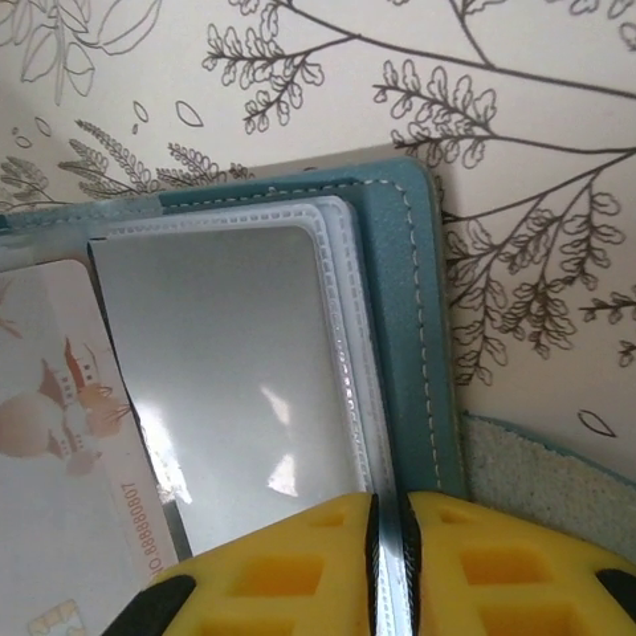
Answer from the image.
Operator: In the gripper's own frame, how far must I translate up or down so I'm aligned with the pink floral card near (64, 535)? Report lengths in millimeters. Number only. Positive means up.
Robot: -23
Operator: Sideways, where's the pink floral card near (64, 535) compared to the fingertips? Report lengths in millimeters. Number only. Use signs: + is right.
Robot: -75
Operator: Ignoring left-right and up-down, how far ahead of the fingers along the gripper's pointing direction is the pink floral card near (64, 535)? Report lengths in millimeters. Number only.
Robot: 16
